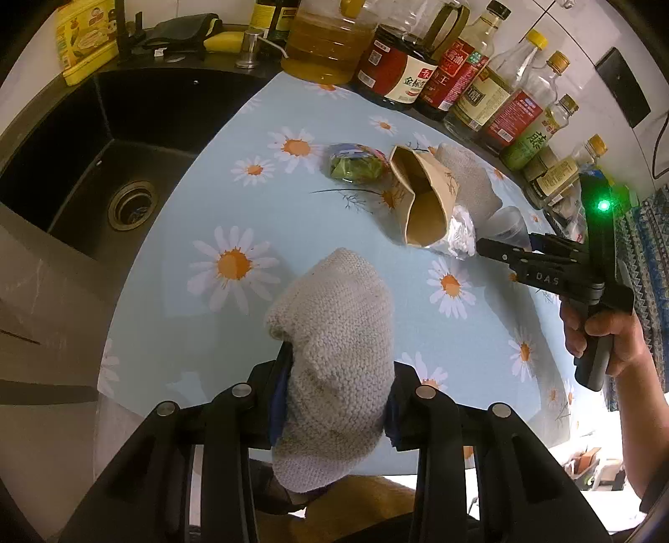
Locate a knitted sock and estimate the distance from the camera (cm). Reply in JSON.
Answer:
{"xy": [335, 334], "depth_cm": 8.5}

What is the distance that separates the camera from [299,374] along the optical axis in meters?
0.09

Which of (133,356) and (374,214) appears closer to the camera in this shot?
(133,356)

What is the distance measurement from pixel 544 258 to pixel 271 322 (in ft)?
0.73

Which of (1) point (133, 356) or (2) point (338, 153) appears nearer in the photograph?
(1) point (133, 356)

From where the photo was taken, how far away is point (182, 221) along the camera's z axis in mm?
166

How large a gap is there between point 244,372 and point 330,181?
0.17 metres

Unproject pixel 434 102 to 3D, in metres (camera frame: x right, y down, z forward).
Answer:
(0.151, -0.271, 0.308)

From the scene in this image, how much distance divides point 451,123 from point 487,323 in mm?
313

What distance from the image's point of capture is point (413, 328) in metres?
0.19

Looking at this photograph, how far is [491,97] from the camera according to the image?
0.25 m

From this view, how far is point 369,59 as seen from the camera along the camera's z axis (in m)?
0.25

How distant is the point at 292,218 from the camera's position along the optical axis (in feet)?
0.64

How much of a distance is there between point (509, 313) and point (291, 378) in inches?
10.02

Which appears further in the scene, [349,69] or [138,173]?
[138,173]

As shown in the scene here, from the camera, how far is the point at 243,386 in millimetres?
77

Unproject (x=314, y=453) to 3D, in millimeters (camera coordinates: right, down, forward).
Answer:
(-8, 62, 76)

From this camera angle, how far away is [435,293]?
212 millimetres
